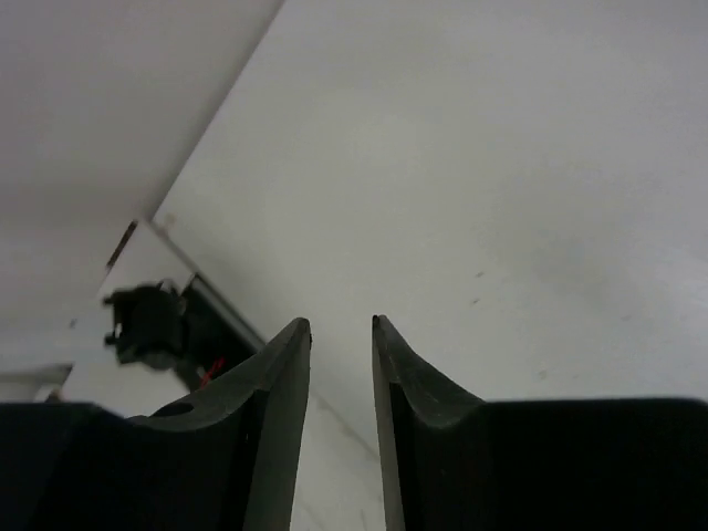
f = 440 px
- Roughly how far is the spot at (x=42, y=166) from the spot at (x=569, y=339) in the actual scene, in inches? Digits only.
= 28.1
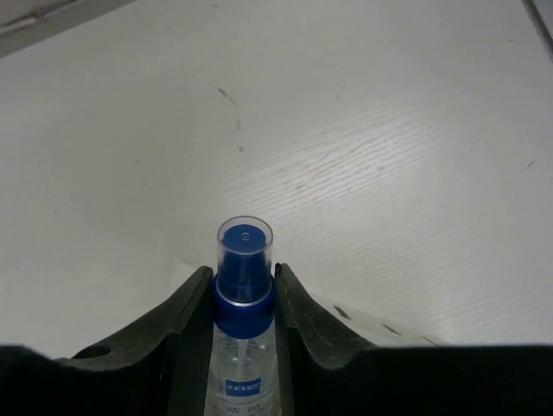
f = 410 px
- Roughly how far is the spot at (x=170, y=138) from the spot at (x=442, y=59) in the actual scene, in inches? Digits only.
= 9.3
